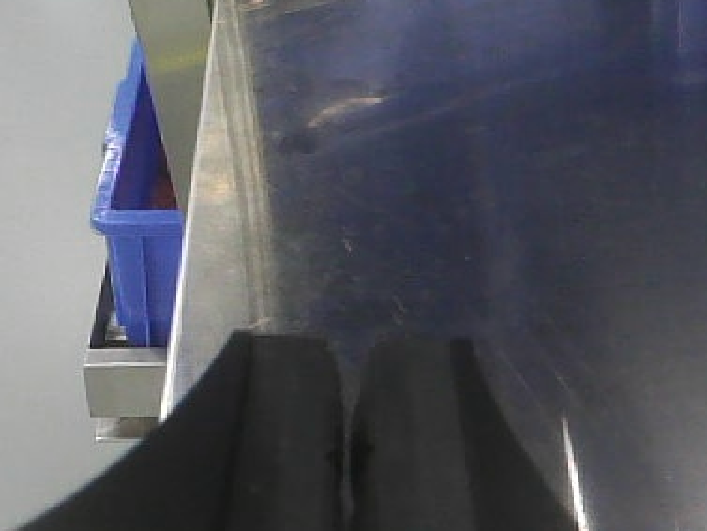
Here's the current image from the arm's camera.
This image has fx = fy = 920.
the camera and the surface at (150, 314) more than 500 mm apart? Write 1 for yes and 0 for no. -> 1
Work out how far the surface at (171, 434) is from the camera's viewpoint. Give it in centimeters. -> 9.8 cm.
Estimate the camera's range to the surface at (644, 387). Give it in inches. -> 9.6 in or so.
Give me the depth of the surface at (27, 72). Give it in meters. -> I'd say 1.855 m.
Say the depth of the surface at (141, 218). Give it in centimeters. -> Around 73.7 cm.
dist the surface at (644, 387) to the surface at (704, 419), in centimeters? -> It comes to 1.6 cm.
